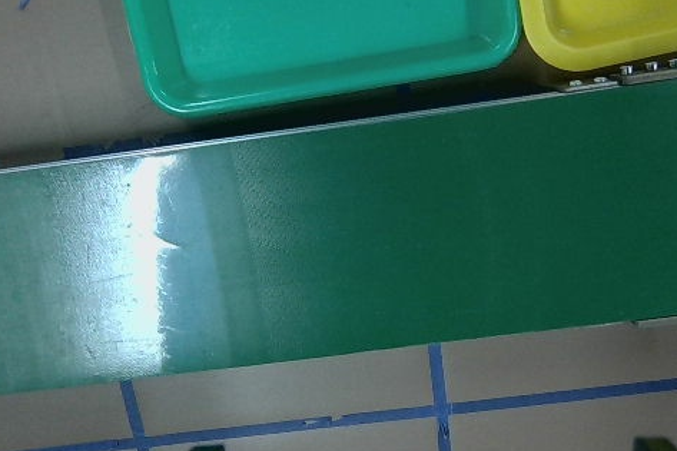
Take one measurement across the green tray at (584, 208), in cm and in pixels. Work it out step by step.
Real span ≈ 14.8 cm
Edge pixels: (320, 127), (348, 351)
Span in pixels = √((348 - 320)² + (351 - 127)²) = 226 px
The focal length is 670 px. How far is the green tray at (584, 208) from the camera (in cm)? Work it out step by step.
Depth = focal length × real span / span in pixels = 670 × 14.8 / 226 = 43.9 cm
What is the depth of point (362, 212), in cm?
41.6
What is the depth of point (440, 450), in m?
0.537
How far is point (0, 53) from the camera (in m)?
0.464
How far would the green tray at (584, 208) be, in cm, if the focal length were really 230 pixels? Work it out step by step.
Depth = focal length × real span / span in pixels = 230 × 14.8 / 226 = 15.1 cm
